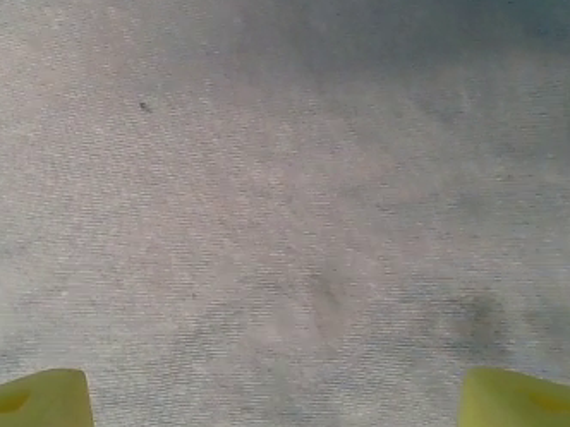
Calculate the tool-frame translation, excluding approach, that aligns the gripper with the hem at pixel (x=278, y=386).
right: 0.2 centimetres; down: 4.9 centimetres
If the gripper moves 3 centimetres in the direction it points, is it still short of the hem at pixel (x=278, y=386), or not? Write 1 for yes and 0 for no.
1
